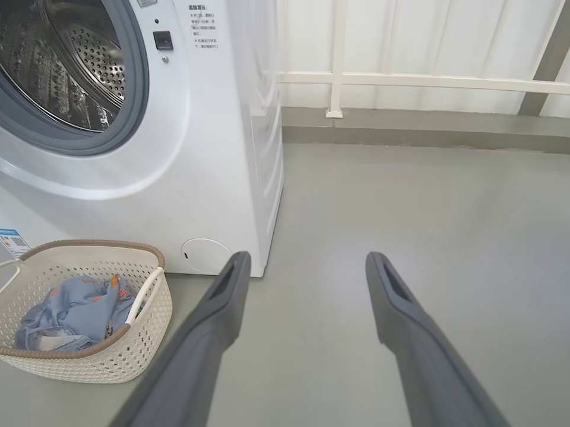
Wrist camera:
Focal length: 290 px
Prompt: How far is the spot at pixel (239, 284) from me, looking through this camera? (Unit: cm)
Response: The spot at pixel (239, 284) sits about 8.8 cm away.

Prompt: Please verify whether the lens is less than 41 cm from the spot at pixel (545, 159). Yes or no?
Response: No

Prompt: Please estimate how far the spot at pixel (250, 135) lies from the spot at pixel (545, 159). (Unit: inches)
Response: It's about 45.7 in.

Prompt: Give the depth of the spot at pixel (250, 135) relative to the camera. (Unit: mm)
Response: Depth: 443 mm.

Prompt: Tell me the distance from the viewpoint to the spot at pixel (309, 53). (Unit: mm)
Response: That's 1117 mm.

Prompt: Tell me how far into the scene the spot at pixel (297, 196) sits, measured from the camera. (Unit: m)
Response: The camera is 0.876 m from the spot at pixel (297, 196).

